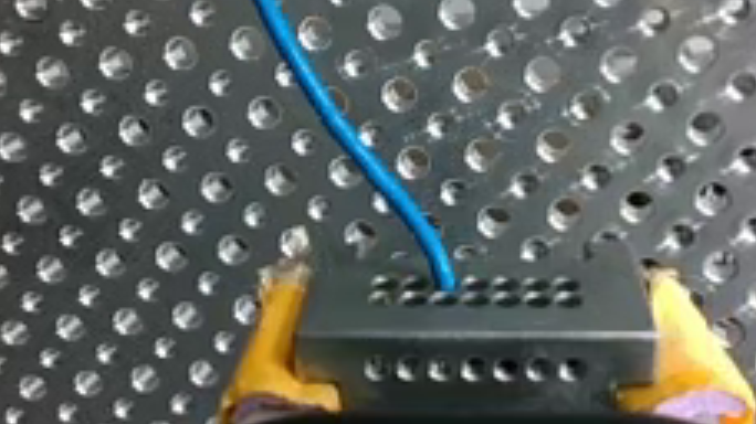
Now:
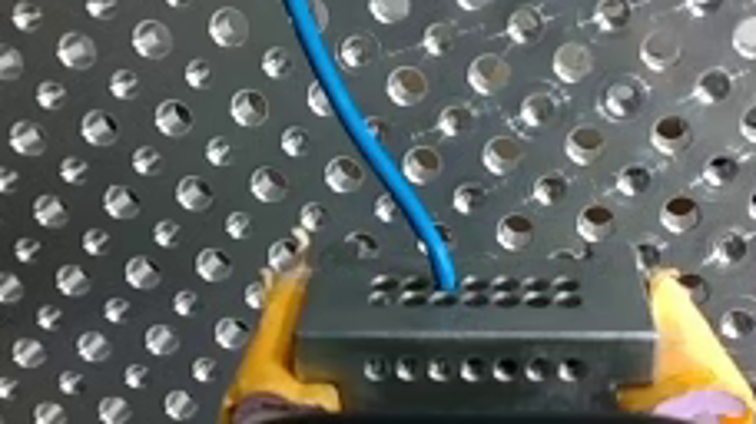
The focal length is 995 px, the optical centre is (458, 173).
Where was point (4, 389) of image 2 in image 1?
[49, 359]
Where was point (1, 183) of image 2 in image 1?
[48, 178]
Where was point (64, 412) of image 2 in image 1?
[100, 380]
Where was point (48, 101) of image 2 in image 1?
[90, 106]
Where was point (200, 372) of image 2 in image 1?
[221, 344]
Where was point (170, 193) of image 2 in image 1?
[195, 187]
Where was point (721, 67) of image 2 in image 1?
[669, 80]
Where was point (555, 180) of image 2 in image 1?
[529, 176]
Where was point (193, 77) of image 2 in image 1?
[216, 86]
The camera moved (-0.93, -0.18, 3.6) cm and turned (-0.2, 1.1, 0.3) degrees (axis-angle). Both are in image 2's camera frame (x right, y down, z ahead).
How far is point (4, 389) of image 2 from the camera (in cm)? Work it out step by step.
Same point in image 1: (49, 359)
Lens distortion: small
Without the rotation = (49, 359) rotated by (0.2, -1.1, -0.3) degrees = (28, 359)
Shift in y = 359 - 389 = -30 px
Pixels from centre = 359 - 173 = 186 px
Depth = (focal length * move down - pixels from centre * move ahead) / shift = (995 * (-0.18) - 186 * 3.6) / (-30) = (-179.1 - 669.6) / (-30) = -848.7 / (-30) = 28.3 cm
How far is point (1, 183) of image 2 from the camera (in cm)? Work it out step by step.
Same point in image 1: (48, 178)
Lens distortion: small
Without the rotation = (48, 178) rotated by (0.2, -1.1, -0.3) degrees = (26, 177)
Shift in x = 26 - 1 = 25 px
Pixels from centre = 26 - 458 = -432 px
Depth = (focal length * move right - pixels from centre * move ahead) / shift = (995 * (-0.93) - (-432) * 3.6) / 25 = (-925.35 - (-1555.2)) / 25 = 629.85 / 25 = 25.2 cm
